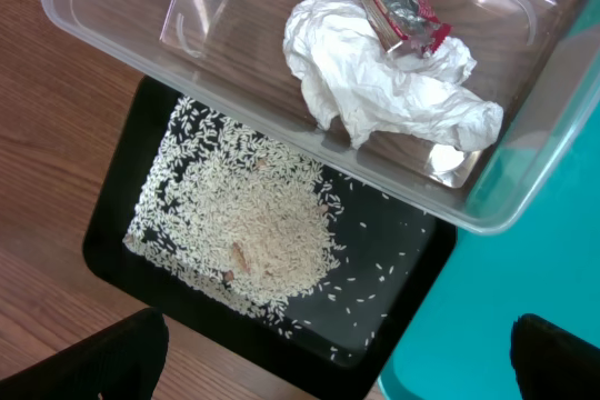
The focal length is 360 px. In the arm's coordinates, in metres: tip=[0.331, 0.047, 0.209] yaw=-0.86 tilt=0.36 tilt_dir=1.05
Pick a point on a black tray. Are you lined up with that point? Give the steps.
Black tray: at (338, 378)
Where the gripper would land: (371, 211)
Gap right in the image ~ -0.026 m
Gap up in the image ~ -0.151 m
Image right, in the arm's axes = (cos(yaw), sin(yaw)) = (cos(-0.86), sin(-0.86)) = (0.652, -0.758)
Image up, in the arm's axes = (-sin(yaw), cos(yaw)) = (0.758, 0.652)
Move = gap right * image right + gap up * image up = -0.026 * (0.652, -0.758) + (-0.151) * (0.758, 0.652) = (-0.131, -0.079) m
Target = tip + move = (0.331, 0.047) + (-0.131, -0.079) = (0.200, -0.032) m
Length of the move = sqrt((-0.131)**2 + (-0.079)**2) = 0.153 m
Lined up (within 0.02 m)? 0.153 >= 0.02, so no
